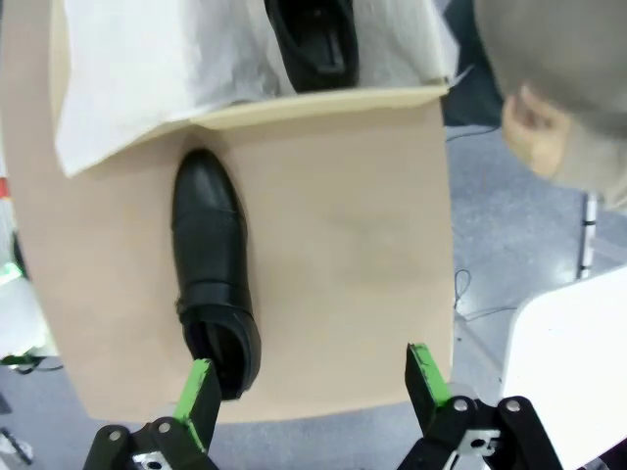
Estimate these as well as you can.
Operator: Give the depth of the shoe at (220,333) relative to the camera.
[A] 348 mm [B] 696 mm [C] 174 mm [D] 1393 mm
Robot: [A]
Operator: Before I pick it up, is the shoe at (220,333) wider than 40 mm?
[A] No [B] Yes
Robot: [B]
